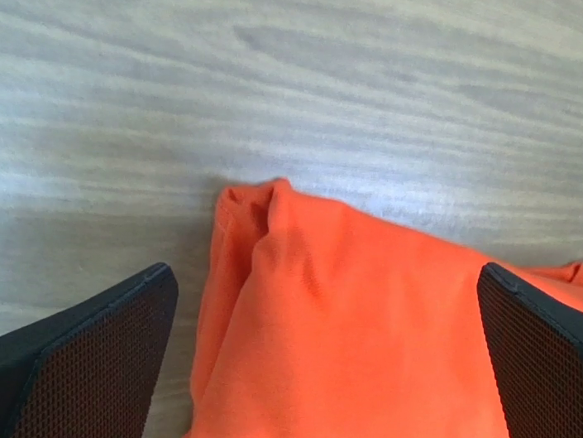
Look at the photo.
The orange cloth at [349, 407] is located 9 cm from the end effector's fingertips.
